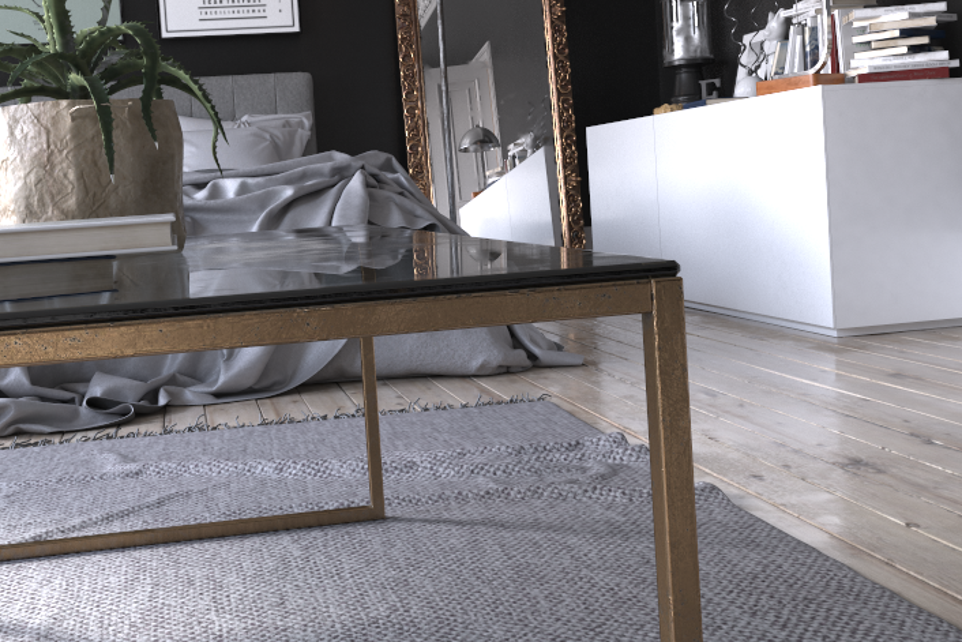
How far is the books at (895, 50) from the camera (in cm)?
437.1
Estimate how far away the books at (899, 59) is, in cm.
436.8
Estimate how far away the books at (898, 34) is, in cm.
436.3
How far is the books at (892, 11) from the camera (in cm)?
436.3
